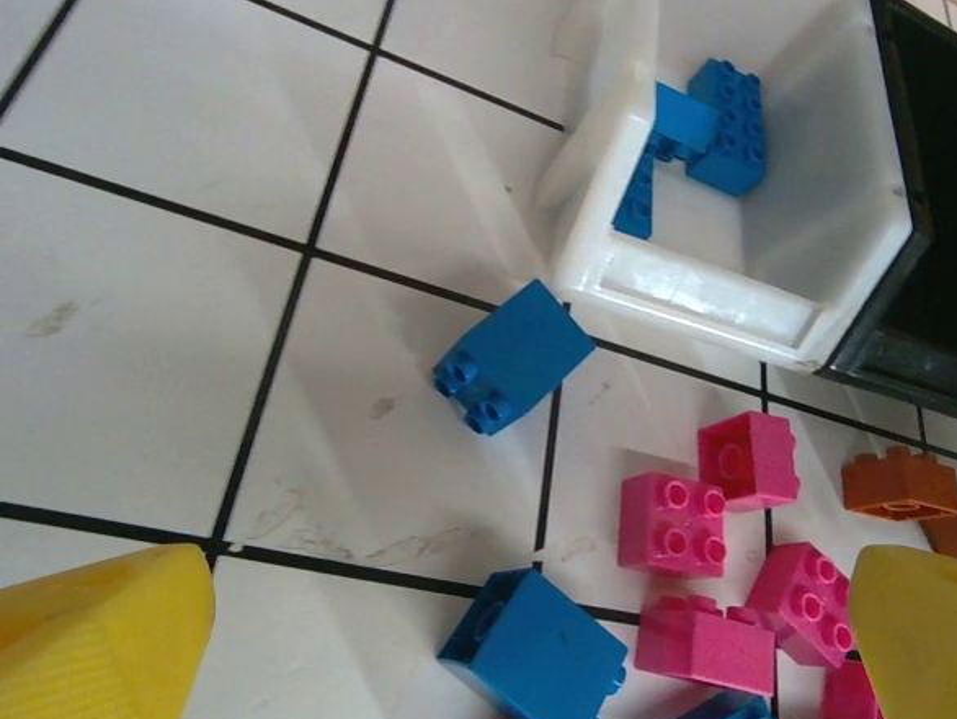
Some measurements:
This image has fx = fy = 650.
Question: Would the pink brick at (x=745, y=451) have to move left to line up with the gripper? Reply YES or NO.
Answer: YES

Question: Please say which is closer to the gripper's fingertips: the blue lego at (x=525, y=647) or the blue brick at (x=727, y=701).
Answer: the blue lego

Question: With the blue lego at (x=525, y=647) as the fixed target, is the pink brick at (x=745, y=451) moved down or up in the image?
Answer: down

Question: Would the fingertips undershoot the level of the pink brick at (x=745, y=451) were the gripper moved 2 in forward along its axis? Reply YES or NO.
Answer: YES

